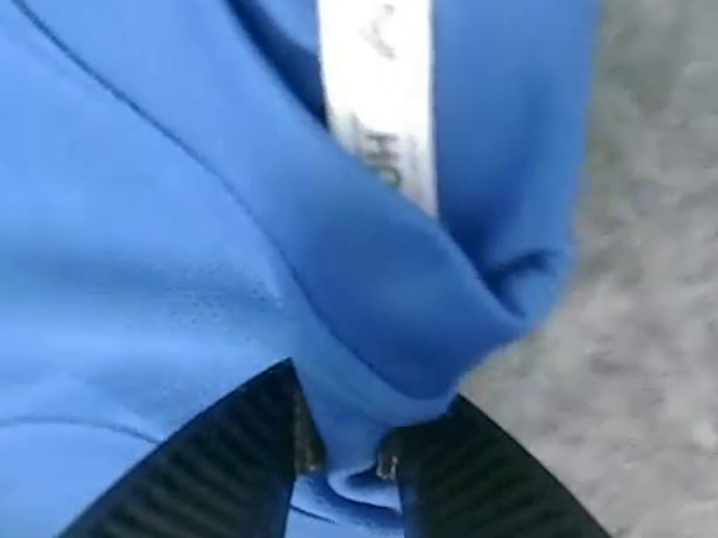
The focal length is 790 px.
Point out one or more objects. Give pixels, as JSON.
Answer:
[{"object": "white neck tape", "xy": [375, 37]}]

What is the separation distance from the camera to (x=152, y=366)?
0.441 feet

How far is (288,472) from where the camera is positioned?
0.358 ft

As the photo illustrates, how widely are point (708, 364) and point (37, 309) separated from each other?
11.2 centimetres

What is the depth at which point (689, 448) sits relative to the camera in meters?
0.147

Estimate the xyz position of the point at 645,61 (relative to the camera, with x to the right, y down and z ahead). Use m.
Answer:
(0.038, -0.027, 0.102)

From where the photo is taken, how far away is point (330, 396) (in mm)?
122

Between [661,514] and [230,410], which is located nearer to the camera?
[230,410]

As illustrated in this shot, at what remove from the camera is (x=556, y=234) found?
11.1cm

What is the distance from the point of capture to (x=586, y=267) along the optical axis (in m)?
0.124

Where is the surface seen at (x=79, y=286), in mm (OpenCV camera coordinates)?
(-45, 3, 128)

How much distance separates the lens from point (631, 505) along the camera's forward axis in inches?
6.26

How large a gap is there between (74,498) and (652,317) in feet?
0.357

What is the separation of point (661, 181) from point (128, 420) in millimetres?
97

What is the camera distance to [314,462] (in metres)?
0.120

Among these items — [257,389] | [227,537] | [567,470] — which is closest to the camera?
[227,537]

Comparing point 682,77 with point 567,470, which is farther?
point 567,470
